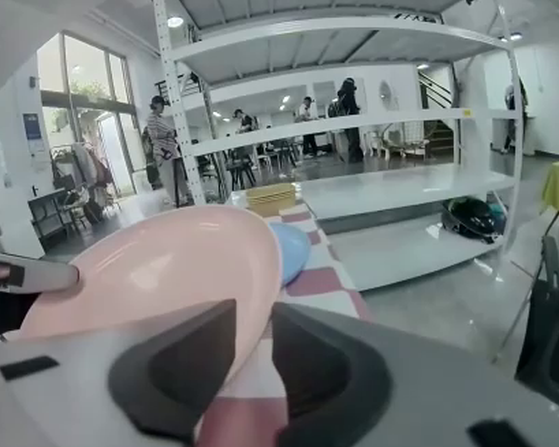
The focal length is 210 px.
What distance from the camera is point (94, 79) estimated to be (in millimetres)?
3013

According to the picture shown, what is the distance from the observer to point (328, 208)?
3.078ft

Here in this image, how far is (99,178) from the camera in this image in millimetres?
3106

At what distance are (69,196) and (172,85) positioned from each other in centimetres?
355.6

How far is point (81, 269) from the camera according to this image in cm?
17.4

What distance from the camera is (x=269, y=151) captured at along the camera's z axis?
4.368 m

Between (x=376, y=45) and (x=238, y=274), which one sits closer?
(x=238, y=274)

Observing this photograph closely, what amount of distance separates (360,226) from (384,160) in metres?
2.803

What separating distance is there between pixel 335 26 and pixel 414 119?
0.523 meters

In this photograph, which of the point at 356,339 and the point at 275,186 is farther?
the point at 275,186

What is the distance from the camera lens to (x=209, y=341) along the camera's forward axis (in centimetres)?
8.3

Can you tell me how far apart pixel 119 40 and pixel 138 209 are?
4754mm

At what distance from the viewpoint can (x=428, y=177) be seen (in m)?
1.205

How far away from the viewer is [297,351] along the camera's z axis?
0.289ft

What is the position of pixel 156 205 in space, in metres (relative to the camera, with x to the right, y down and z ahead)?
(-2.152, -0.287, 3.241)

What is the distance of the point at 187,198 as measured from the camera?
3154 millimetres

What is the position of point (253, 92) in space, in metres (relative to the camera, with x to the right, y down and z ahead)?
(-0.695, -3.828, 5.298)

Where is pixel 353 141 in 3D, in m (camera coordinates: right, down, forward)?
(1.516, -1.624, 3.897)

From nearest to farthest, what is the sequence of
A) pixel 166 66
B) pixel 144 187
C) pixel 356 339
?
pixel 356 339 < pixel 166 66 < pixel 144 187

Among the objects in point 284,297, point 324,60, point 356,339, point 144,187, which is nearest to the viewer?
point 356,339

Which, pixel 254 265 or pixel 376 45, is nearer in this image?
pixel 254 265

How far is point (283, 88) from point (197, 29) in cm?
515.6

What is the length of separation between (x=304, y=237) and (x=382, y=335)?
33.7cm
